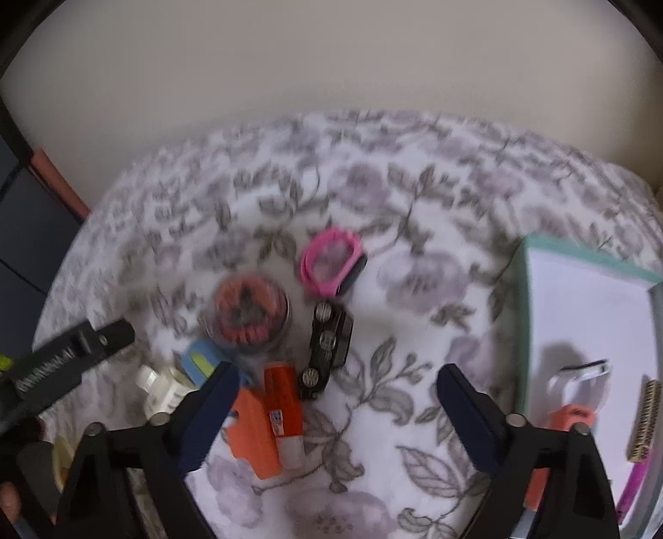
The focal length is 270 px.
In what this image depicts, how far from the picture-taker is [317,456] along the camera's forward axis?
0.153 meters

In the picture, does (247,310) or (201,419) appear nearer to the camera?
(201,419)

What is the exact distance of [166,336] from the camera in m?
0.231

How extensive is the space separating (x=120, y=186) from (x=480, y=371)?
790mm

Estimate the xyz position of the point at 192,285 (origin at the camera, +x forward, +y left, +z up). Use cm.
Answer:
(25.7, 14.9, -1.5)

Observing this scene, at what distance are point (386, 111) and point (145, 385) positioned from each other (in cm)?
47.0

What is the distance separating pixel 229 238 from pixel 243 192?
7.5 cm

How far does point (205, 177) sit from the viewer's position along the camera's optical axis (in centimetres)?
36.8

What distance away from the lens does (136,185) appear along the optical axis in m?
0.457

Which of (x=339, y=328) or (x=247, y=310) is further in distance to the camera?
(x=247, y=310)

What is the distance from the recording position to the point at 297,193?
0.957 ft

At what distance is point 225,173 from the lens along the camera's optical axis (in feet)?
1.170

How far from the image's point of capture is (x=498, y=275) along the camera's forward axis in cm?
19.3

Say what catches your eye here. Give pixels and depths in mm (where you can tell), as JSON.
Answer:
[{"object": "pink case", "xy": [331, 262], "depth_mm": 234}, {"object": "black toy car", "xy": [329, 344], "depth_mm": 167}, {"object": "teal-rimmed white tray", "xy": [525, 331], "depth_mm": 147}, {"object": "orange tube", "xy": [283, 408], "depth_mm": 159}, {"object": "round box", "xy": [249, 316], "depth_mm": 194}, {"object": "wooden comb", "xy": [643, 421]}]

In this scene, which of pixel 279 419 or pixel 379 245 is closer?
pixel 279 419

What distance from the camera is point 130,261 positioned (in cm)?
31.4

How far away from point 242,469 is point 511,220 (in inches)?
12.87

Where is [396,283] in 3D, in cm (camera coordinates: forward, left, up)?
(21.1, -5.2, -1.1)
